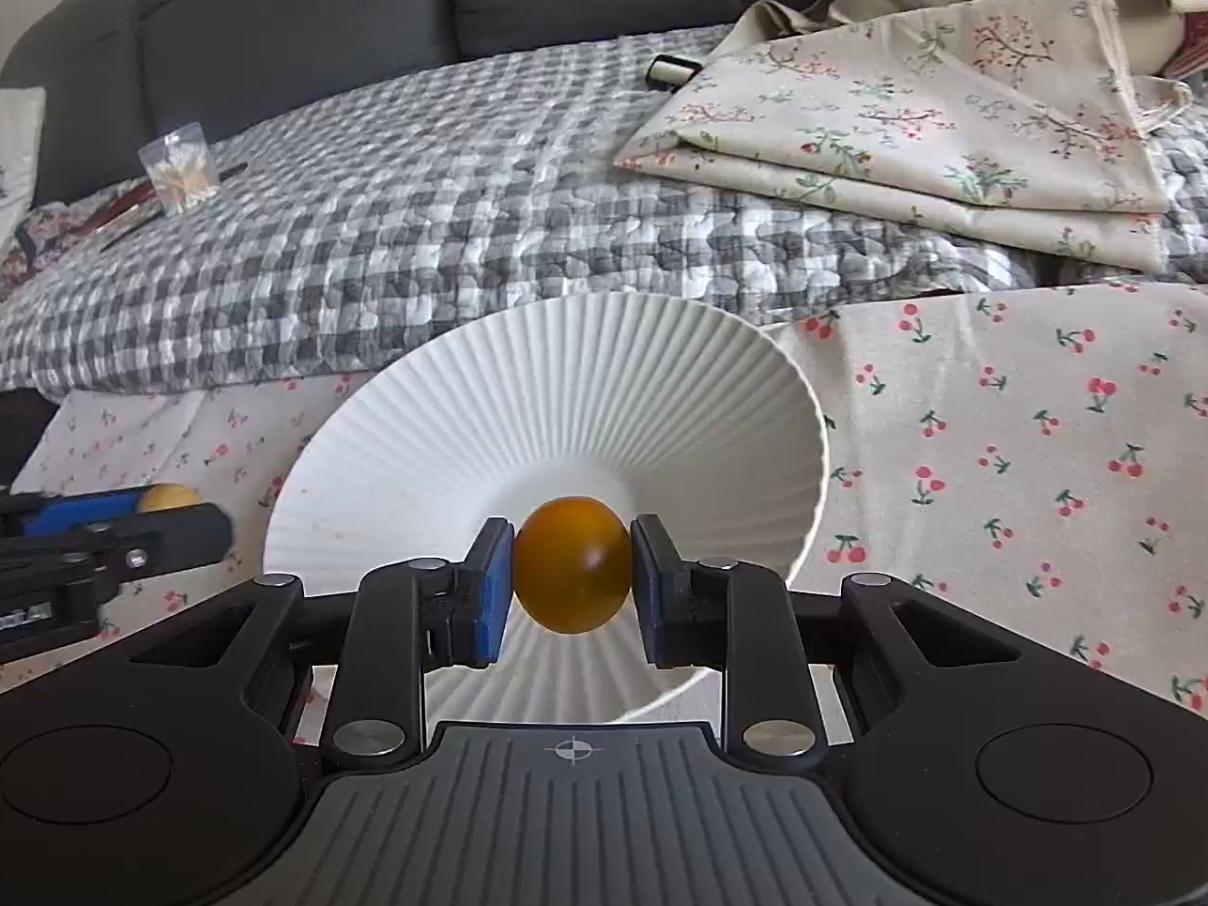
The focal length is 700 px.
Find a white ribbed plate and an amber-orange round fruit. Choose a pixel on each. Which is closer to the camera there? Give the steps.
White ribbed plate: at (629, 399), depth: about 29.9 cm
Amber-orange round fruit: at (572, 552), depth: about 12.9 cm
Depths: 12.9 < 29.9
Answer: amber-orange round fruit
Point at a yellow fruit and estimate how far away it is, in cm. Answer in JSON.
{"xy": [154, 497], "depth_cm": 19.3}
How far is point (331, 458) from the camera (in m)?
0.294
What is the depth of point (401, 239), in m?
0.408
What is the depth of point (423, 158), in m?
0.486
